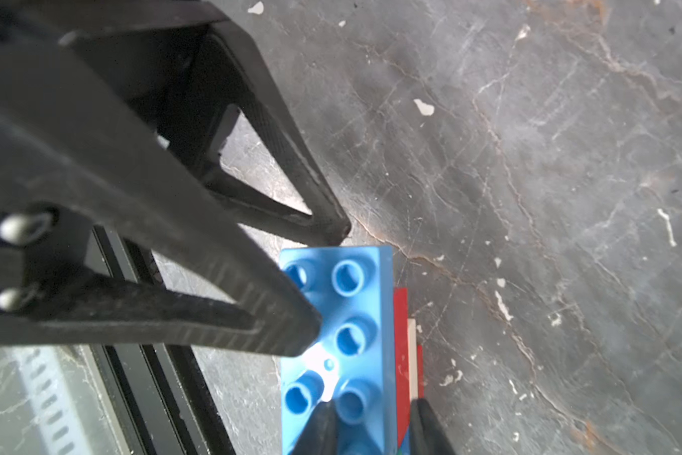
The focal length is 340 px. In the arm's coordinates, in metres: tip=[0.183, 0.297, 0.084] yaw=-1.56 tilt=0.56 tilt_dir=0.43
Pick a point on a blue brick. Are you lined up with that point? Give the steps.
Blue brick: at (343, 370)
Spot straight below the gripper: (374, 417)
Offset right in the picture ≈ -0.009 m
Offset up in the picture ≈ 0.012 m
Picture right, in the arm's axes = (cos(yaw), sin(yaw)) = (cos(-1.56), sin(-1.56)) = (0.011, -1.000)
Picture up, in the arm's axes = (-sin(yaw), cos(yaw)) = (1.000, 0.011)
Move = offset right * picture right + offset up * picture up = -0.009 * (0.011, -1.000) + 0.012 * (1.000, 0.011) = (0.012, 0.009) m
Target = tip + move = (0.183, 0.297) + (0.012, 0.009) = (0.195, 0.306) m
Distance to move = sqrt(0.012^2 + 0.009^2) = 0.015 m
Lined up (within 0.02 m)? 0.015 < 0.02, so yes
